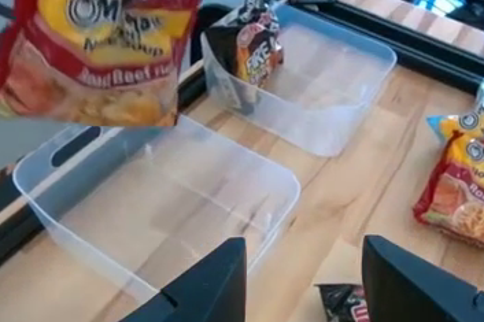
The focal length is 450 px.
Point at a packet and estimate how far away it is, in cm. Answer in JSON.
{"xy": [88, 54], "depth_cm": 27.5}
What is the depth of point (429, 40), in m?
0.675
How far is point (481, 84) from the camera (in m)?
0.558
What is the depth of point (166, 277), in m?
0.388
